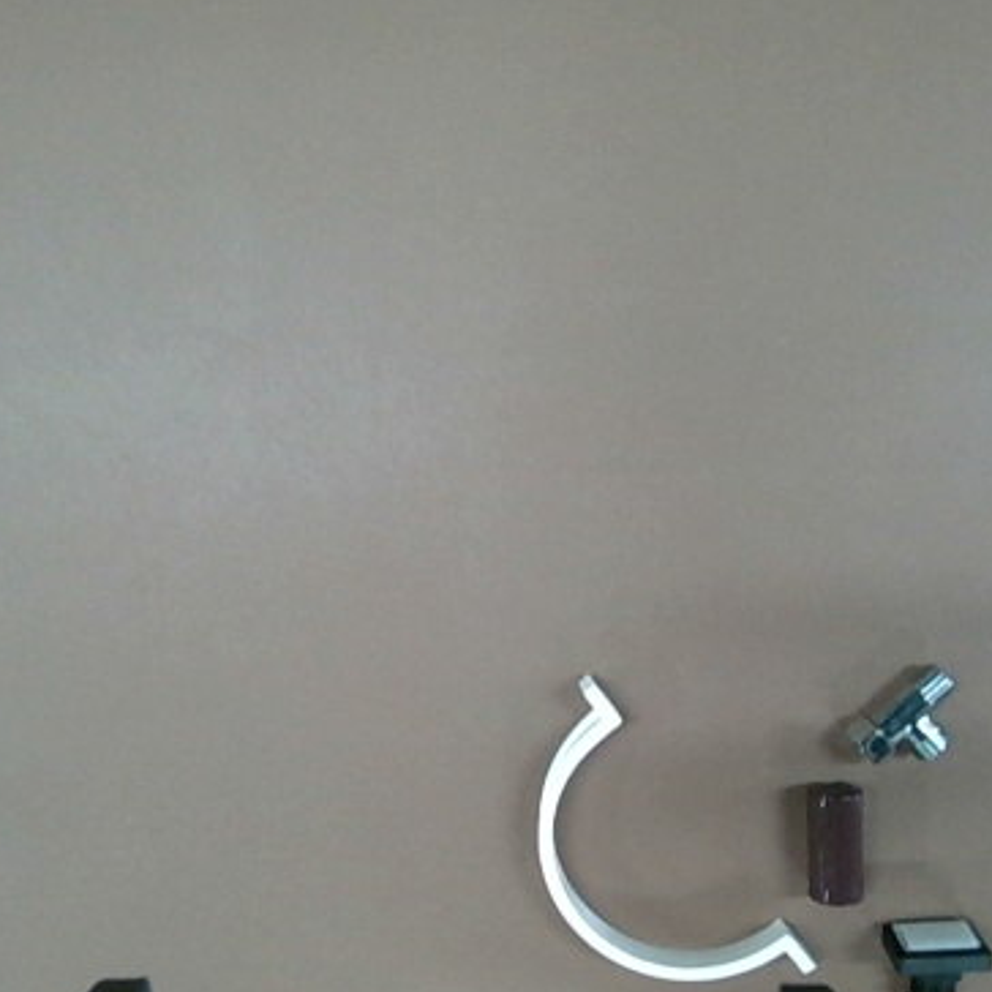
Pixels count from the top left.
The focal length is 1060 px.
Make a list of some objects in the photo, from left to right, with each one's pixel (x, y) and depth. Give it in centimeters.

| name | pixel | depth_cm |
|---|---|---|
| white curved plastic strip | [758, 949] | 57.4 |
| dark brown cylinder | [835, 810] | 55.5 |
| silver metal fitting | [903, 718] | 55.2 |

